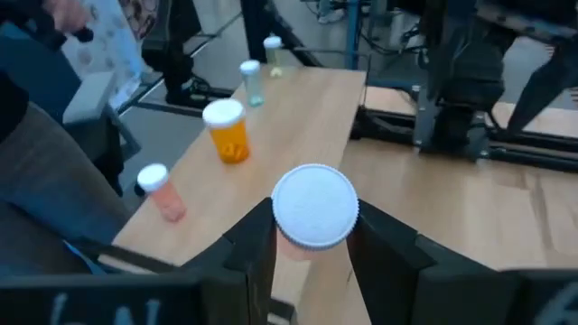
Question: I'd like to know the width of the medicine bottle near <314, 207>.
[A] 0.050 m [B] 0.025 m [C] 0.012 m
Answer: B

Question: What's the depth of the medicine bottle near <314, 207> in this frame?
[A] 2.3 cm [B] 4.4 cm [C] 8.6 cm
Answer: C

